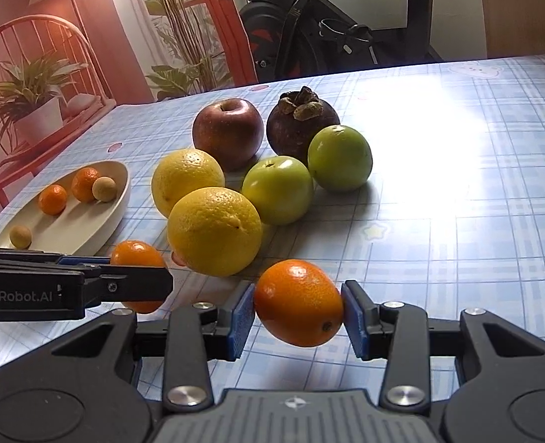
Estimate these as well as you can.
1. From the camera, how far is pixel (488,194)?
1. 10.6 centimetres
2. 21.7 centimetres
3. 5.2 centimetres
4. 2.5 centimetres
2
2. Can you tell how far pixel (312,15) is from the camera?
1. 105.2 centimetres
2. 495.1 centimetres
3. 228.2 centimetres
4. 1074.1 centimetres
1
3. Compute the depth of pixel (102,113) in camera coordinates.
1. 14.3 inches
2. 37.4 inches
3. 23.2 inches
2
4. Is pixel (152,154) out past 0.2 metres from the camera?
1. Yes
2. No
1
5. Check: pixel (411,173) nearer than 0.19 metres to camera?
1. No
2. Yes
1
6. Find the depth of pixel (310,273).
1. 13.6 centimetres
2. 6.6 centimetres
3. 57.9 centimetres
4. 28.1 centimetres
1
